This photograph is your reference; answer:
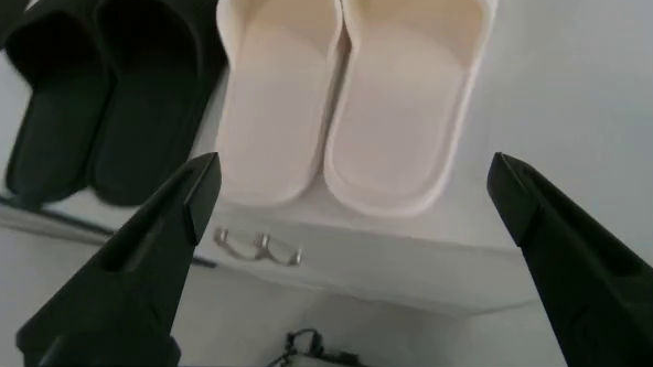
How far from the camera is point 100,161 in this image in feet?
1.093

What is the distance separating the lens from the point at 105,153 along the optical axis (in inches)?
13.19

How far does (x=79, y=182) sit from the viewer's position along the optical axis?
0.331 meters

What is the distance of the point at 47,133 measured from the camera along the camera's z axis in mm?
358

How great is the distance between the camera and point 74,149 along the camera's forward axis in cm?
34.2

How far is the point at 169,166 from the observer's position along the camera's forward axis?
0.319m

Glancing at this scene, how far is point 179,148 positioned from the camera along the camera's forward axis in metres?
0.323

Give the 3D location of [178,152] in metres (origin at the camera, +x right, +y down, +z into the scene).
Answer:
(-0.132, -0.028, 0.322)

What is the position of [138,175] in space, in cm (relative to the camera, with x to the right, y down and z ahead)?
(-16.8, -0.7, 32.3)

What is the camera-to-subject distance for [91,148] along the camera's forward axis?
1.115 ft
